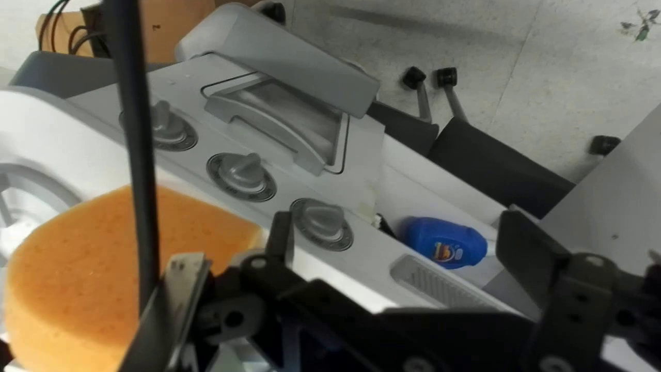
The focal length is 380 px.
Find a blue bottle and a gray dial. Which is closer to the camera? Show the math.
Blue bottle: pixel (439, 242), depth ≈ 49.6 cm
Gray dial: pixel (324, 222), depth ≈ 30.1 cm
Depths: 30.1 < 49.6
Answer: gray dial
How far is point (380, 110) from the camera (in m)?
0.652
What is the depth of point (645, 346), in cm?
11.2
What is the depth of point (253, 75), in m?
0.465
